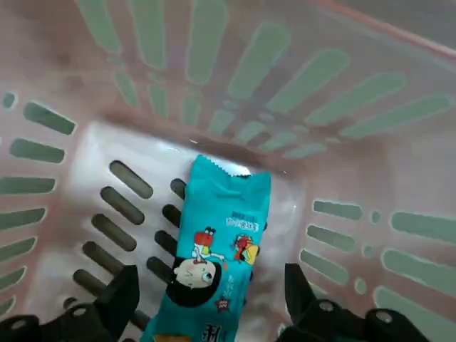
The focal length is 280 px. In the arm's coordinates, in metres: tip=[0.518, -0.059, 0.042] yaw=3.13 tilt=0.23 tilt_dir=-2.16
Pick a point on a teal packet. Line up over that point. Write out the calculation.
Teal packet: pixel (214, 249)
Spot straight below the gripper: (213, 268)
Gap right in the picture ~ 0.000 m
Gap up in the picture ~ 0.012 m
Picture right, in the arm's axes = (cos(yaw), sin(yaw)) = (cos(3.13), sin(3.13)) = (-1.000, 0.012)
Picture up, in the arm's axes = (-sin(yaw), cos(yaw)) = (-0.012, -1.000)
Move = gap right * picture right + gap up * picture up = 0.000 * (-1.000, 0.012) + 0.012 * (-0.012, -1.000) = (0.000, -0.012) m
Goal = tip + move = (0.518, -0.059) + (0.000, -0.012) = (0.518, -0.071) m
Distance to move = sqrt(0.000**2 + (-0.012)**2) = 0.012 m
Lined up before moving (within 0.02 m)? 0.012 < 0.02, so yes
